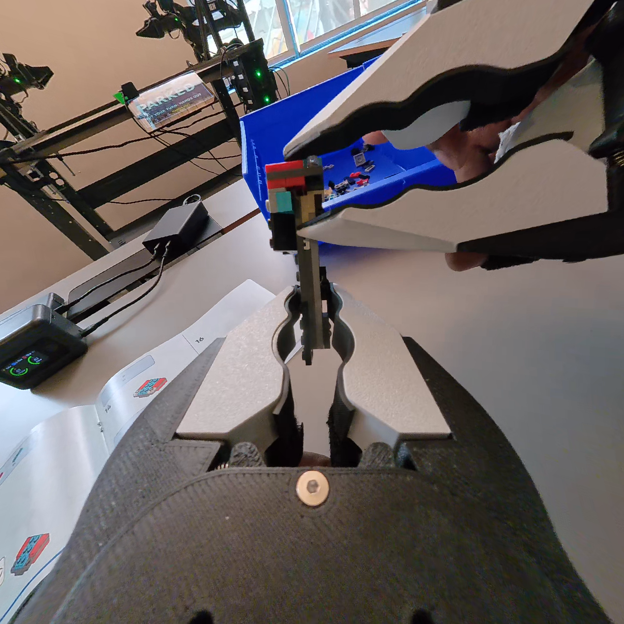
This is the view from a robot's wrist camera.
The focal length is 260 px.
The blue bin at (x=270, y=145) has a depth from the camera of 0.454m.
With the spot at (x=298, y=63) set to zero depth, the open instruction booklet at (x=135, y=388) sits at -2.046m.
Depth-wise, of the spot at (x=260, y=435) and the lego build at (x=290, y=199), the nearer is the spot at (x=260, y=435).
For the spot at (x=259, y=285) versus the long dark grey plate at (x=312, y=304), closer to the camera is the long dark grey plate at (x=312, y=304).
